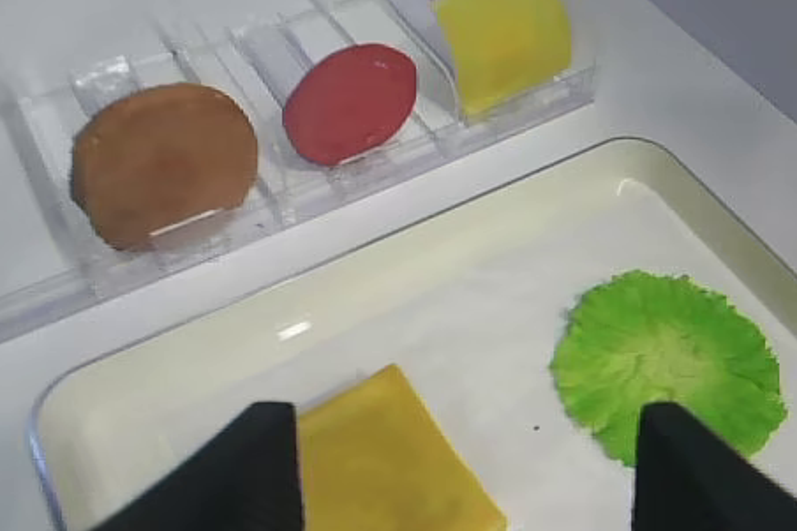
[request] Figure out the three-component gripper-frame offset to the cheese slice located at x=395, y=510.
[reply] left: 0.030 m, down: 0.151 m, forward: 0.184 m
